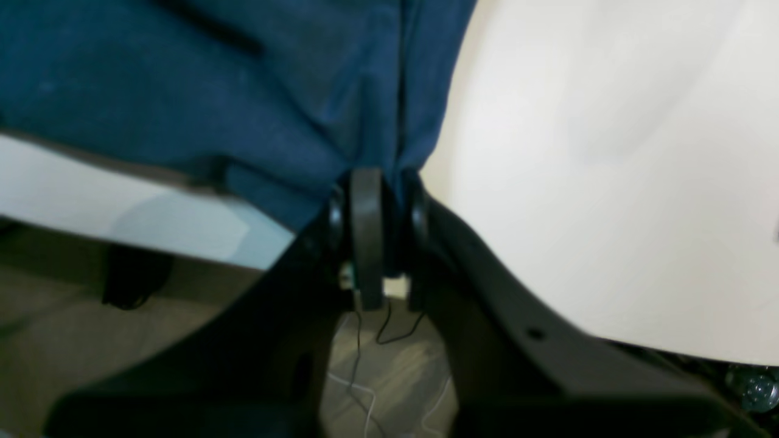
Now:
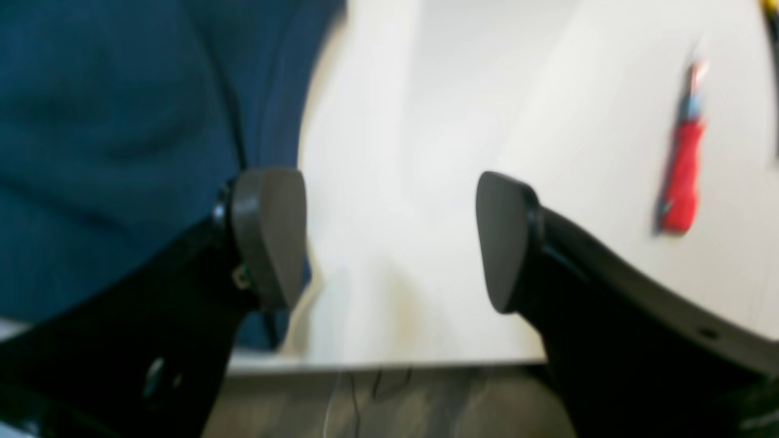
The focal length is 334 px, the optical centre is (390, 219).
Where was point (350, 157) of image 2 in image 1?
[514, 63]
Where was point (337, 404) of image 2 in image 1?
[343, 338]
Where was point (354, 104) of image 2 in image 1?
out of view
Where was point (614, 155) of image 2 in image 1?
out of view
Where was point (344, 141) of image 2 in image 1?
[513, 39]
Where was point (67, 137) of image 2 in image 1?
out of view
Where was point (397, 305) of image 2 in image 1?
[511, 256]
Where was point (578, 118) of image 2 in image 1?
[769, 81]
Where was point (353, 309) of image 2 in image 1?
hidden
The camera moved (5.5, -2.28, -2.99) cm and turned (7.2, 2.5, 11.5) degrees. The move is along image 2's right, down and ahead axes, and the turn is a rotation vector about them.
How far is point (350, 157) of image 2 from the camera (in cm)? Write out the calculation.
Match in image 1: (514, 63)
Lens distortion: small
Corrected for the turn = (514, 63) rotated by (-7.2, -2.5, -11.5) degrees = (465, 95)
Shift in x = 465 − 350 = 115 px
Pixels from centre = 465 − 390 = 75 px
Depth = (focal length × move right − pixels from centre × move ahead) ÷ shift = (334 × 5.5 − 75 × (-2.99)) ÷ 115 = (1837 − (-224.25)) ÷ 115 = 2061.25 ÷ 115 = 17.9 cm
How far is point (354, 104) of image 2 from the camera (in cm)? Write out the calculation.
Match in image 1: out of view, so can't triangulate
Depth ≈ 17.6 cm
